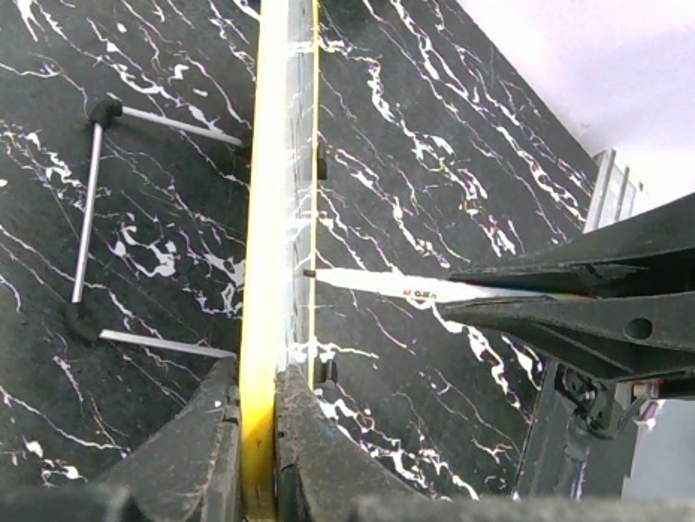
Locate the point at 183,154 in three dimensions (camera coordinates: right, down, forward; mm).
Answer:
(-111, -71, 428)

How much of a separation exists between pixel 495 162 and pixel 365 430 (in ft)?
1.145

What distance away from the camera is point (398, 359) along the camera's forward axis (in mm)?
483

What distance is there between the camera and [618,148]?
0.845m

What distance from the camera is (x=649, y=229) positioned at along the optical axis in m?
0.248

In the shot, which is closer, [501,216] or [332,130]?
[332,130]

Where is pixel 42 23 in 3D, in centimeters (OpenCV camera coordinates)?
(-19.3, -15.1, 39.6)

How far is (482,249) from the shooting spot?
0.606 metres

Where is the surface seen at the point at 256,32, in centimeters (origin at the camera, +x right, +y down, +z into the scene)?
(-7.4, -18.3, 52.3)

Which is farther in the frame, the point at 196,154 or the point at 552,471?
the point at 552,471

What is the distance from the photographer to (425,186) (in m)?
0.588

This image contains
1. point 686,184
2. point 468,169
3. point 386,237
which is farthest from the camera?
point 686,184

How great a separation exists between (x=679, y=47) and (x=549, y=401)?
1.393 ft

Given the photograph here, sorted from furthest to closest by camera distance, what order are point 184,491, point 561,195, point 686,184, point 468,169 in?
point 686,184 > point 561,195 > point 468,169 > point 184,491

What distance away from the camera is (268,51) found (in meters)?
0.147

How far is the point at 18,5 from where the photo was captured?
39.0cm

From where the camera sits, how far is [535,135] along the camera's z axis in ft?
2.484

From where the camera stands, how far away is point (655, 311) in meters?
0.237

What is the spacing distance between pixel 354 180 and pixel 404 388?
17.1 cm

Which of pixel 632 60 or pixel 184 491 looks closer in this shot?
pixel 184 491

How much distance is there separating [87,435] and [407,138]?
0.391m

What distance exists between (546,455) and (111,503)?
0.563m

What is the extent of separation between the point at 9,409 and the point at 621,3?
71.8cm
